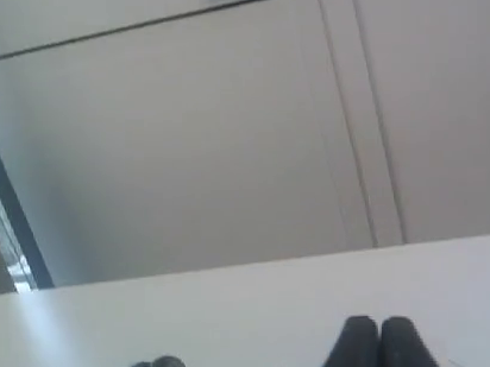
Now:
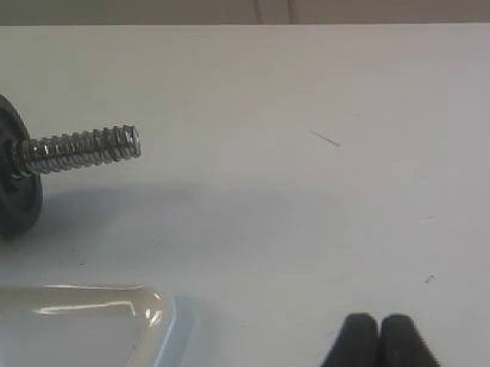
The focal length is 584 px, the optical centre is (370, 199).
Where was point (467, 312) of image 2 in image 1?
out of view
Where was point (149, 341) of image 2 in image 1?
out of view
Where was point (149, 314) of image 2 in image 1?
out of view
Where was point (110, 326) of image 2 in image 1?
out of view
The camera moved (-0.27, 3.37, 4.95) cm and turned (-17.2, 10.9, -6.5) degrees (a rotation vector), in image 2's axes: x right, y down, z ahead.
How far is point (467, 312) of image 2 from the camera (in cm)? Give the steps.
Match in image 1: out of view, so can't triangulate
Depth: about 27.9 cm
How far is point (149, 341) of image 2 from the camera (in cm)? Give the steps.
Match in image 1: out of view, so can't triangulate
Depth: about 25.8 cm
